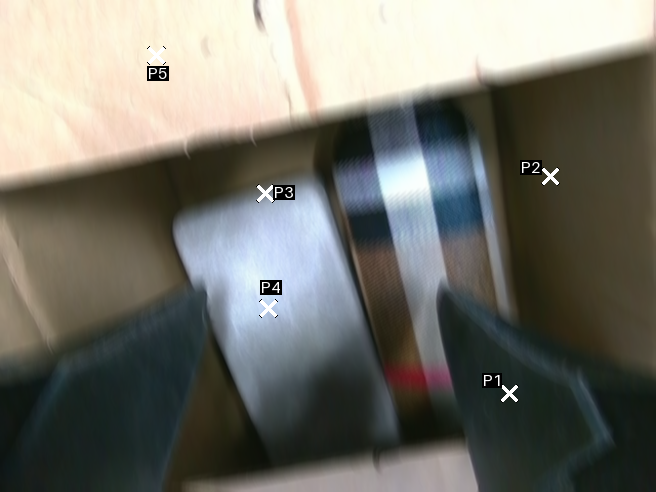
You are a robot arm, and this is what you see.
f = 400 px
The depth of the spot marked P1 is 8.4 centimeters.
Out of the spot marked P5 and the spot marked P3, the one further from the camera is the spot marked P3.
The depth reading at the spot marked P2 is 16.5 centimeters.
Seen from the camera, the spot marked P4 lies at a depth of 17.8 centimeters.
